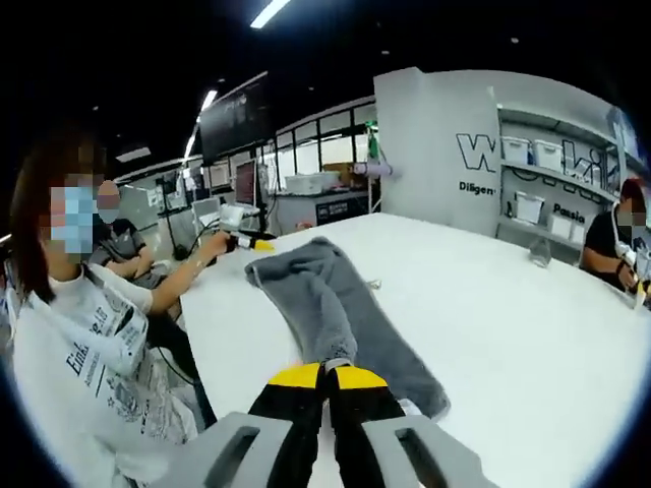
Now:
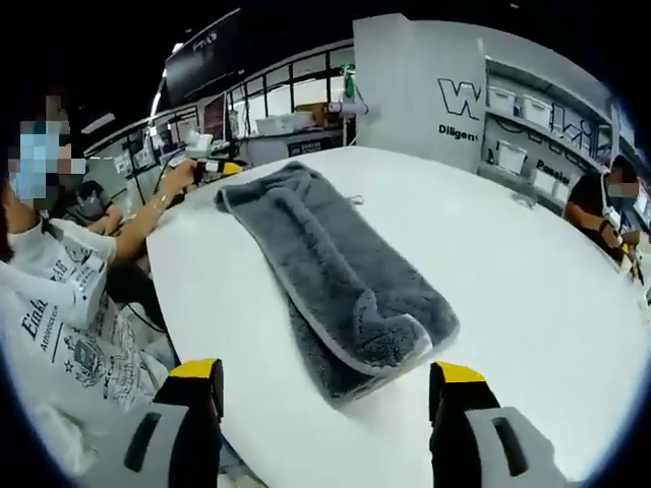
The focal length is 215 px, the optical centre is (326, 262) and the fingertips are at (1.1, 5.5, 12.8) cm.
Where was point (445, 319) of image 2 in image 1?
[437, 402]
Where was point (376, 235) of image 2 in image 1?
[390, 325]
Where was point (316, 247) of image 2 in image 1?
[338, 334]
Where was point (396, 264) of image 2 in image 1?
[403, 354]
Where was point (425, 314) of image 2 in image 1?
[422, 398]
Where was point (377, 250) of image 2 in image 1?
[389, 340]
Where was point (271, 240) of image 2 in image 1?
[298, 322]
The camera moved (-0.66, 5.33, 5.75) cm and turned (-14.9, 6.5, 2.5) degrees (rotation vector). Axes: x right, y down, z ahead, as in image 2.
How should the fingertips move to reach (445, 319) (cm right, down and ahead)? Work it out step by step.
In image 1: (437, 402)
Lens distortion: too large to triangulate
Depth ≈ 20.9 cm
Right of the camera ≈ 13.4 cm
Down from the camera ≈ 6.5 cm
From the fingertips = (right, down, depth) − fingertips = (13.4, 6.5, 20.9) − (1.1, 5.5, 12.8) = (12.3, 1.0, 8.1) cm
Between the fingers? no
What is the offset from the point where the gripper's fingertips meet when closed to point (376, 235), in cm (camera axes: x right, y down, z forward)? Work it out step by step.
In image 1: (390, 325)
Lens distortion: too large to triangulate
Depth ≈ 34.5 cm
Right of the camera ≈ 8.2 cm
Down from the camera ≈ -4.4 cm
From the fingertips = (right, down, depth) − fingertips = (8.2, -4.4, 34.5) − (1.1, 5.5, 12.8) = (7.1, -9.9, 21.7) cm
Between the fingers? no
